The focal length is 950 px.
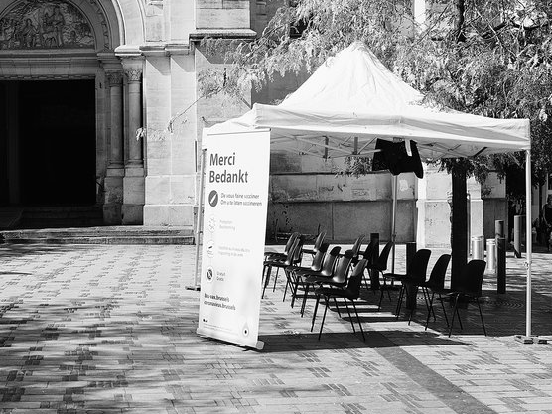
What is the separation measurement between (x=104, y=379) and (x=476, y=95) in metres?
6.93

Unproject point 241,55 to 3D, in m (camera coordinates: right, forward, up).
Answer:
(-0.59, 16.41, 2.61)

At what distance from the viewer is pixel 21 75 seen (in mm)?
27552

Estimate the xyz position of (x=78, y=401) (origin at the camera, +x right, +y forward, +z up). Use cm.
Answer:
(-158, 765, -156)

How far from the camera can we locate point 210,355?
9635 mm

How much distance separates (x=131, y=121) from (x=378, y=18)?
14114mm

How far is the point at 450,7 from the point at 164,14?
13735 millimetres

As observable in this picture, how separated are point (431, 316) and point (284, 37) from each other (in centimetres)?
572

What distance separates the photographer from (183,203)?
83.7ft

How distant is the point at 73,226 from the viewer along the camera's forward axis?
2547 cm

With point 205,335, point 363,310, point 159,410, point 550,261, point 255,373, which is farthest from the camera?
point 550,261

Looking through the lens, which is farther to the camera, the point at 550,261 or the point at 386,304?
the point at 550,261

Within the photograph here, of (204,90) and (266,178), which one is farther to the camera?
(204,90)

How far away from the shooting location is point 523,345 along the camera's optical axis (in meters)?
10.5

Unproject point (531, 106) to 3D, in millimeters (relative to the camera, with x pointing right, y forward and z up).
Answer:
(3326, 12429, 1305)

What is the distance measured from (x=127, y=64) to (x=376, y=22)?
45.7 ft

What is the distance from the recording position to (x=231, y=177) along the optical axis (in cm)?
1025

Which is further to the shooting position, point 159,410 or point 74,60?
point 74,60

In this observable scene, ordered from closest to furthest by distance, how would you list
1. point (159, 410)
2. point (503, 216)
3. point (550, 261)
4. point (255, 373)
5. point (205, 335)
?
point (159, 410) → point (255, 373) → point (205, 335) → point (550, 261) → point (503, 216)

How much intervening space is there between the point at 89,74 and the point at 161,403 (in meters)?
21.3

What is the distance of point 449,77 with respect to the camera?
41.8ft

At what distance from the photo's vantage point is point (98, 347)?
9.89 m

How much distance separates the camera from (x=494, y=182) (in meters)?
24.8
